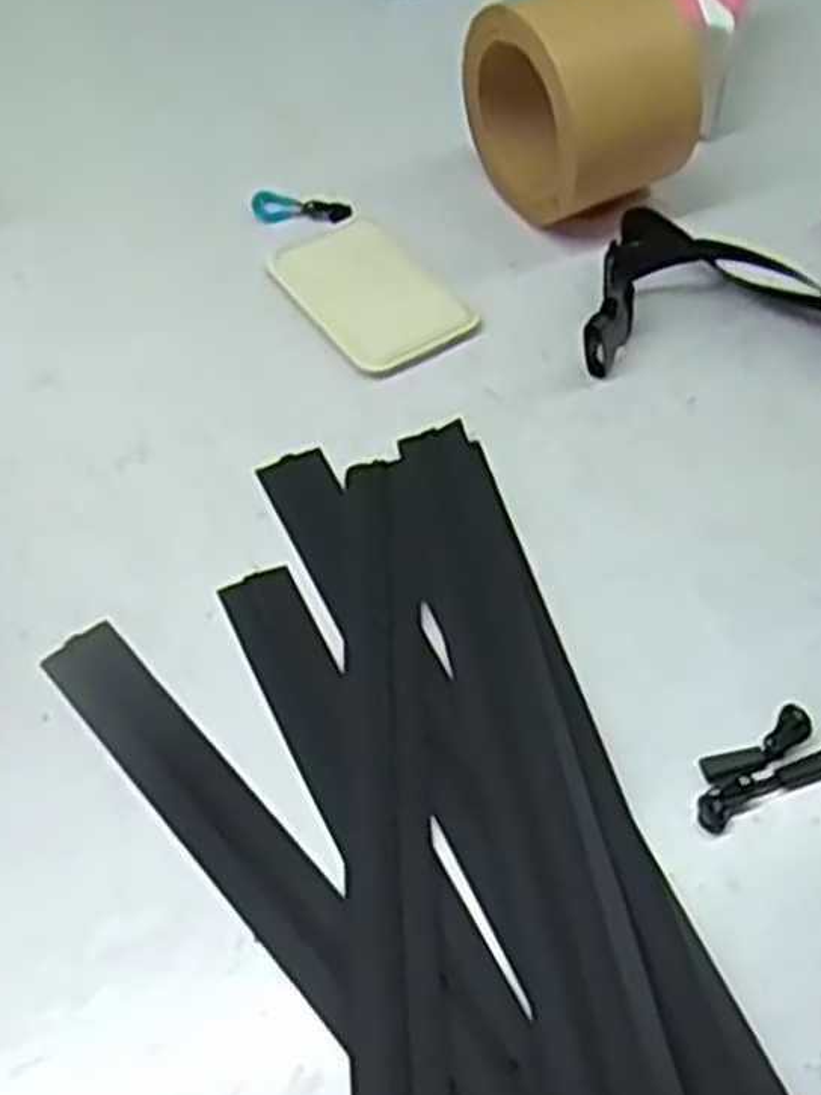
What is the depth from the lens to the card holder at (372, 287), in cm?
57.5
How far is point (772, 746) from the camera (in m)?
0.425
